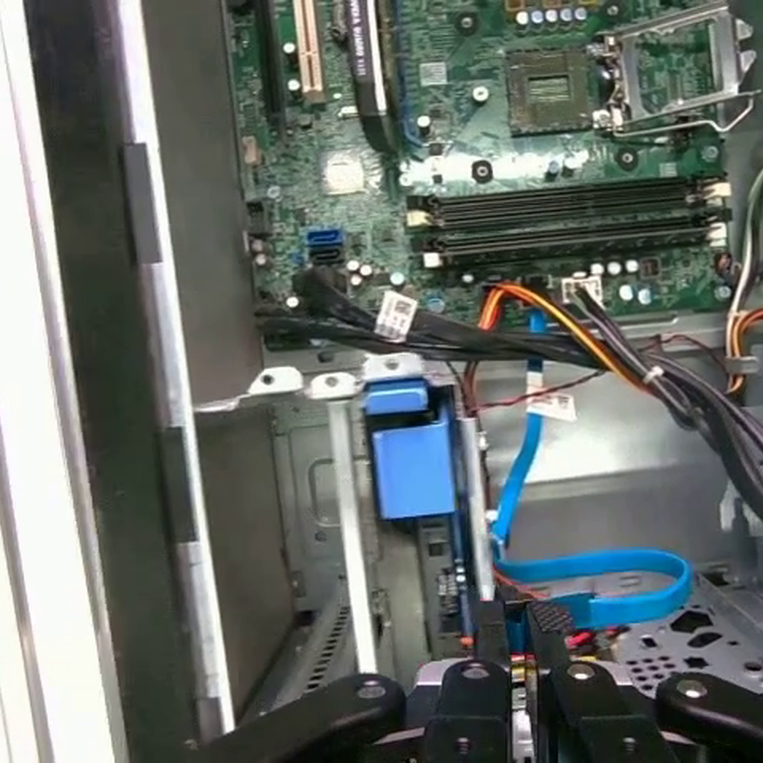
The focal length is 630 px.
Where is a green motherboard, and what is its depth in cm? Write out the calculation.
Position in the image: (488, 175)
Opposite edges: (242, 160), (722, 160)
Size in pixels = 722 - 242 = 480 px
Physical size ≈ 24.4 cm
Distance from the camera = focal length * physical size / size in pixels = 630 * 24.4 / 480 = 32.0 cm
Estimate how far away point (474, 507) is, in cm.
19.7
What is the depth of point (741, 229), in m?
0.332
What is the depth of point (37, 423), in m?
0.335
